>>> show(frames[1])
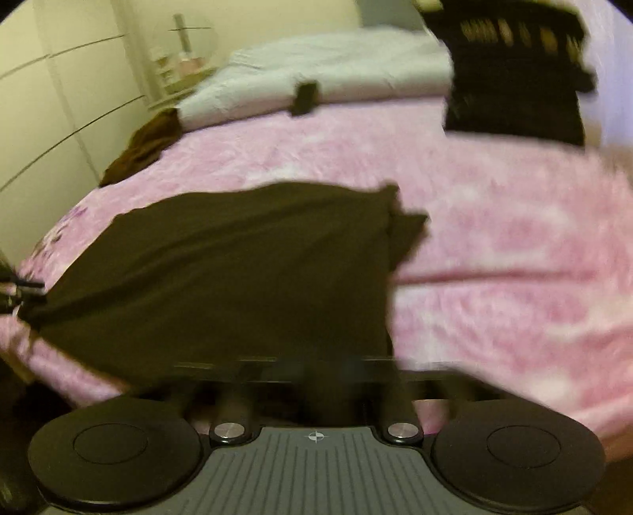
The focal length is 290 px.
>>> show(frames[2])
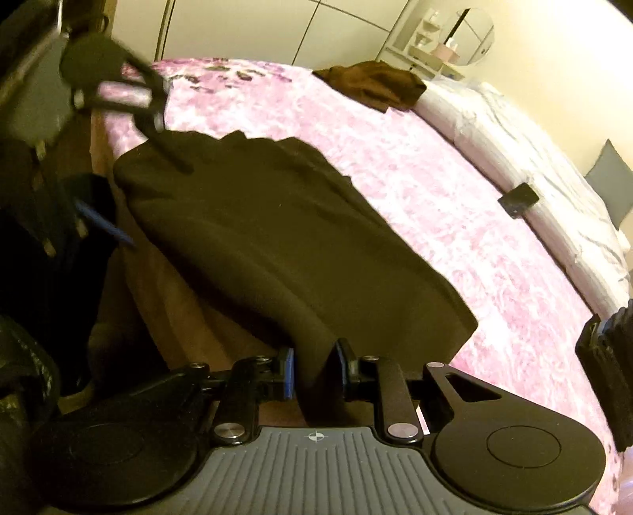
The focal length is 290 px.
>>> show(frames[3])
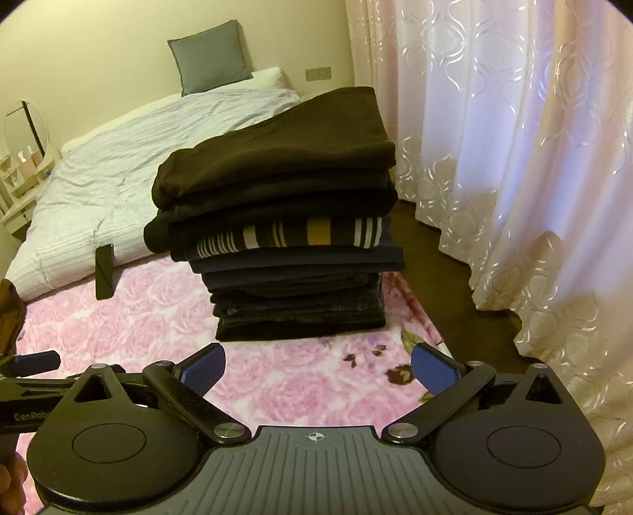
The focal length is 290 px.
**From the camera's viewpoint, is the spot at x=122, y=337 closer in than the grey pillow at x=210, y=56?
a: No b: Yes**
b

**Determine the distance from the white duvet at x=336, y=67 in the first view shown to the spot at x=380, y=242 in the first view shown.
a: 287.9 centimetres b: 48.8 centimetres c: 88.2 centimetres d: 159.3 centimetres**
c

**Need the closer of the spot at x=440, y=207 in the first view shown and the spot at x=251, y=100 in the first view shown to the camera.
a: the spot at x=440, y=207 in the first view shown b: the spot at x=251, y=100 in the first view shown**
a

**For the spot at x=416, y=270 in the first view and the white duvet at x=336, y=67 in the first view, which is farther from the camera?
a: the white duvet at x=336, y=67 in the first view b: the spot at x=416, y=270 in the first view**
a

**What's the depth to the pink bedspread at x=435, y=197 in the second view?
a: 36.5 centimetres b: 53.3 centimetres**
b

